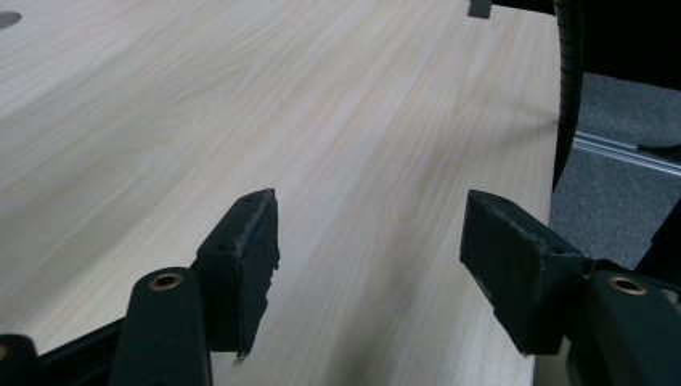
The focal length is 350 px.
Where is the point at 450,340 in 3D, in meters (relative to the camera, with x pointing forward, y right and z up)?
(0.148, 0.047, -0.063)

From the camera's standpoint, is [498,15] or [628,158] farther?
[628,158]

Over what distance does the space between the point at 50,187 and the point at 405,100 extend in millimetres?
234

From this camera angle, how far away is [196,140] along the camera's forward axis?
0.23 metres

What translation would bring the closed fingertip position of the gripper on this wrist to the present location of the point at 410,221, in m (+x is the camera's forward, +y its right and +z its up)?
(0.074, 0.028, -0.008)

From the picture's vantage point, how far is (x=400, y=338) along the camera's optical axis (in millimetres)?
149

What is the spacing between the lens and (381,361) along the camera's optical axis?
0.14 meters

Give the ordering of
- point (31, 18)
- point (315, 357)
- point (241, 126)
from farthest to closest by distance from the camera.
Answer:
point (31, 18) → point (241, 126) → point (315, 357)

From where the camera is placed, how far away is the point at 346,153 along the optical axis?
22.1 centimetres

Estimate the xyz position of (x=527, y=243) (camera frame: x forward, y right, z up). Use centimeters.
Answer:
(7.5, 4.0, -1.1)

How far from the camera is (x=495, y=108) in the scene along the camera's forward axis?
24.9cm

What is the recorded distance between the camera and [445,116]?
0.24 meters

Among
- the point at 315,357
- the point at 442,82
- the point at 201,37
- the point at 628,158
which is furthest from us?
the point at 628,158

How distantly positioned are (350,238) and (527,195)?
4.15 inches

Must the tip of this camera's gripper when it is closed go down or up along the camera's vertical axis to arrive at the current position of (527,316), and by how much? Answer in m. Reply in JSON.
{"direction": "down", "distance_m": 0.019}

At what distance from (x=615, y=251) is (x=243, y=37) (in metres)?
1.02

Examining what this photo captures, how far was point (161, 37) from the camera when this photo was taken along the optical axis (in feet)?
1.04

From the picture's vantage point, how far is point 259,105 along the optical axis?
0.827 feet

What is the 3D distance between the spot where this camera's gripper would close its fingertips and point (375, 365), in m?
0.07

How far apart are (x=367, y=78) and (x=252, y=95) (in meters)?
0.09

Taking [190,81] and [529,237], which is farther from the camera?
[190,81]

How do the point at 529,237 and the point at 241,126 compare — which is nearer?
the point at 529,237

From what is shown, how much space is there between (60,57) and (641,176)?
53.93 inches

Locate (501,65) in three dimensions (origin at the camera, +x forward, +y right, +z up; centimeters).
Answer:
(28.6, 13.3, 10.6)

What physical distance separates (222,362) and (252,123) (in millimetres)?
153

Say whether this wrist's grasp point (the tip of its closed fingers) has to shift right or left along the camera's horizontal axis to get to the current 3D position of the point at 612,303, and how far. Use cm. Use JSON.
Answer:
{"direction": "right", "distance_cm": 3.8}

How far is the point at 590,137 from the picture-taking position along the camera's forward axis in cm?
114.9
